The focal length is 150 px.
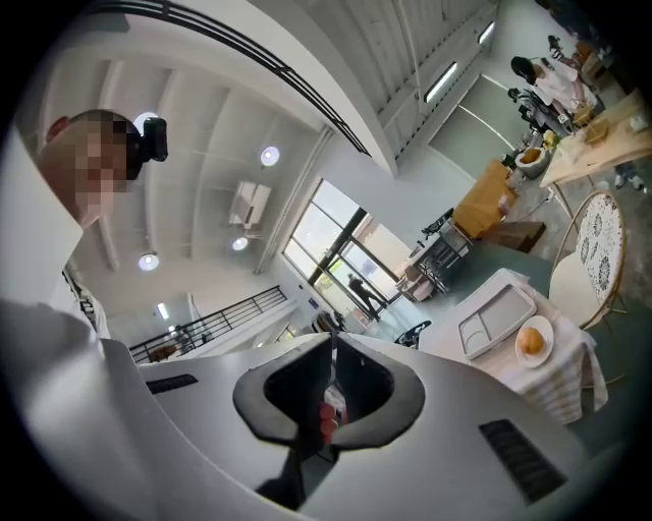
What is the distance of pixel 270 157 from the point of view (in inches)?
126.20

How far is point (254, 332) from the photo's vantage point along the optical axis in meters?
4.26

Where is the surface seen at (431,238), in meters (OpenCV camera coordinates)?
(1.817, -0.383, 2.515)

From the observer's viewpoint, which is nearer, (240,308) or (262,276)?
(240,308)

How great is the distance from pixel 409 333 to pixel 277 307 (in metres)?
4.39

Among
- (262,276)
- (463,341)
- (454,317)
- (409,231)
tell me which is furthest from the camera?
(262,276)

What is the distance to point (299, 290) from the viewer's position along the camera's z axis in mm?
5455

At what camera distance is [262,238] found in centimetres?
522.5

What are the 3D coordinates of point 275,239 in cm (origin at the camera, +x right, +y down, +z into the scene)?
(-195.6, -70.2, 520.5)

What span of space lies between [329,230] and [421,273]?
2.94 metres

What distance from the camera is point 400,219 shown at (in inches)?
138.91

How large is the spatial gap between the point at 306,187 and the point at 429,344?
4.87 metres

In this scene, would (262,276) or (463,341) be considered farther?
(262,276)

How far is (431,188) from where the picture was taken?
3055mm

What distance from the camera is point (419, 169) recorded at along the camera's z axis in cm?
307.9

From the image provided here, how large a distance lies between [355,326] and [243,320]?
11.706ft

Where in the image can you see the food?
(529, 342)

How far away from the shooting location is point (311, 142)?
3805mm
